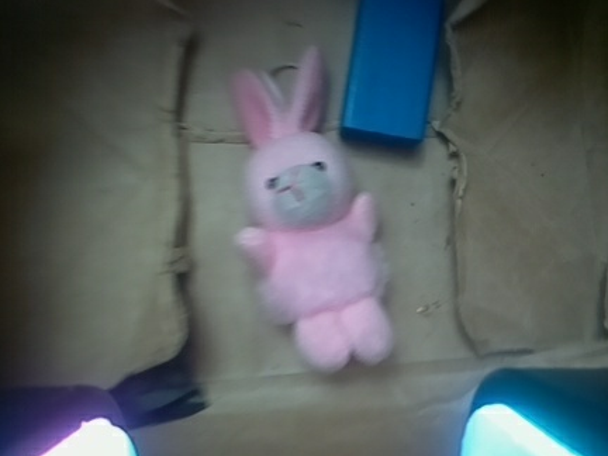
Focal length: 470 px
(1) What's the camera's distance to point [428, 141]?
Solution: About 7.0in.
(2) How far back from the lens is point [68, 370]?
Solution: 6.6in, roughly.
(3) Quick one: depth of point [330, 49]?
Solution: The depth is 7.0in.
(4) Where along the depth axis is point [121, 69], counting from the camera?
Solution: Around 7.0in.
